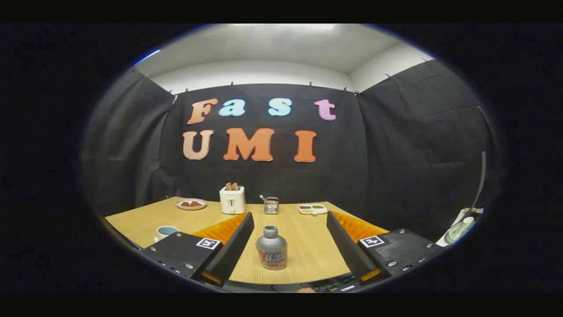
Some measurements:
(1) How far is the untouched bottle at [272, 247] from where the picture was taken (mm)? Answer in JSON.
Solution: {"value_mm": 268}
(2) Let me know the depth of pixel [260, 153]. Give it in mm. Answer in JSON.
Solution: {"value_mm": 1083}
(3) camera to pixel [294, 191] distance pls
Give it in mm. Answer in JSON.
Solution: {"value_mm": 1084}
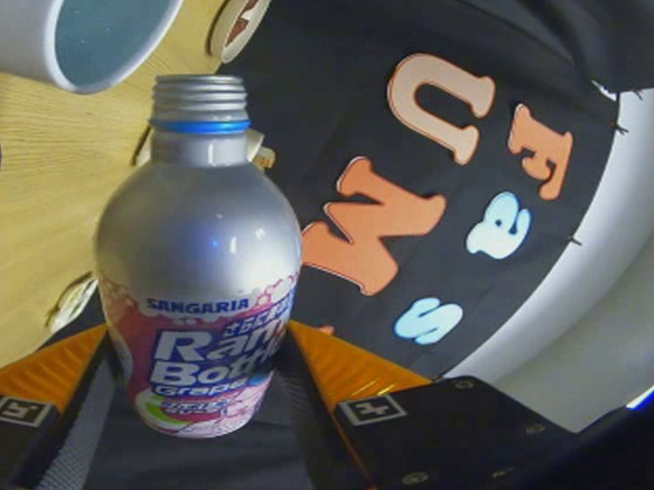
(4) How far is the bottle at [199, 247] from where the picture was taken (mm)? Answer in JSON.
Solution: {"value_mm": 92}
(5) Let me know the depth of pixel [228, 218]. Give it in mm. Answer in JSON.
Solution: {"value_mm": 96}
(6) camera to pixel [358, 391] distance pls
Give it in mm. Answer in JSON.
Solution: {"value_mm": 106}
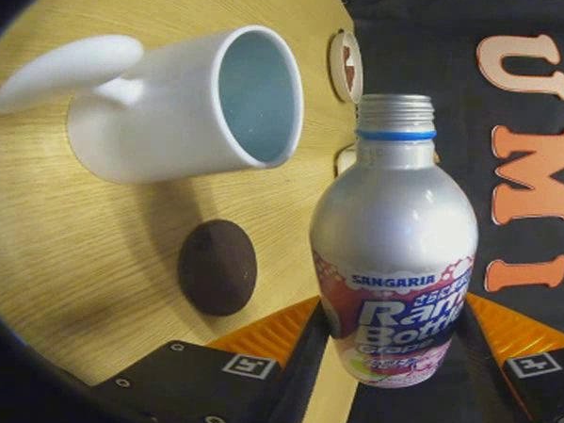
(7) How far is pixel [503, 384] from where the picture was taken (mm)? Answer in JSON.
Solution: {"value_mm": 56}
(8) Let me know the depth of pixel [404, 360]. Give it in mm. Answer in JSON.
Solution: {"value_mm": 118}
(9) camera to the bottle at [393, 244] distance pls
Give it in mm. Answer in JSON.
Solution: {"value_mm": 91}
